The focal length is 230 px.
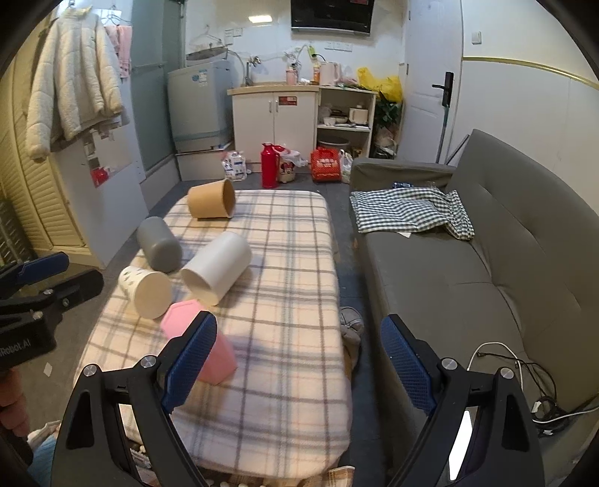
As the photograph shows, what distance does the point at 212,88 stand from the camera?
1.397m

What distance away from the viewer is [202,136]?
5.514 ft

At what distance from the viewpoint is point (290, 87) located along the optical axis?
1.493 meters

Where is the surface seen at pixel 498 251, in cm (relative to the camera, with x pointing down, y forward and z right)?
(0.0, 61.3, 72.5)

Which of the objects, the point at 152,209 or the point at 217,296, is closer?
the point at 217,296

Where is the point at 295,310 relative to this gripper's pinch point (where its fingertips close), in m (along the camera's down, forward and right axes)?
(0.047, 0.191, -0.008)

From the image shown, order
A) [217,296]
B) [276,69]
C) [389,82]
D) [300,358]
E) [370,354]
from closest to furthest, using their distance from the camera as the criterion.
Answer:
[300,358] → [217,296] → [370,354] → [389,82] → [276,69]

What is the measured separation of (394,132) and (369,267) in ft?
5.936

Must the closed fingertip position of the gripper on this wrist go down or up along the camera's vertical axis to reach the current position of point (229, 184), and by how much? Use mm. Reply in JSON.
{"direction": "up", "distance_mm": 183}

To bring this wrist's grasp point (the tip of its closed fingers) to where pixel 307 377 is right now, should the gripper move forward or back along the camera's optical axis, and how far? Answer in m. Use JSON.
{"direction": "forward", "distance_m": 0.115}

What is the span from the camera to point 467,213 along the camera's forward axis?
2.623ft

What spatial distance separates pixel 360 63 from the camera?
1.587 meters

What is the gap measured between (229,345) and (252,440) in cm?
12.4

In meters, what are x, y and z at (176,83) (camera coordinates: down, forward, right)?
(-1.386, 1.322, -1.012)

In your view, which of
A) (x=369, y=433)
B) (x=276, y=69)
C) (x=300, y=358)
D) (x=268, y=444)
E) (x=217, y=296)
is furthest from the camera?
(x=276, y=69)

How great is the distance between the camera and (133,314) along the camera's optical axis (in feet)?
0.954

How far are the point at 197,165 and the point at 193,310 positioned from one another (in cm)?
203.0

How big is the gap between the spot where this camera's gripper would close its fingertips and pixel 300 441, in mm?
174

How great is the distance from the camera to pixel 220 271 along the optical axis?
0.982 feet

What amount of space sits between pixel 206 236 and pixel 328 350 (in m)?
0.326

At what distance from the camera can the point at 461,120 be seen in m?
0.915

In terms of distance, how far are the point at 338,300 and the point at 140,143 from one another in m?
1.808

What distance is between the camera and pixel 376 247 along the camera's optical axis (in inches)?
29.49

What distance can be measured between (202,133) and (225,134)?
0.700ft

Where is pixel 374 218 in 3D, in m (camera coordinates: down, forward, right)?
(-0.125, 0.847, 0.286)

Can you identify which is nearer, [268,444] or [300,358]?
[268,444]

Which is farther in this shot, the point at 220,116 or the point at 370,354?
the point at 220,116
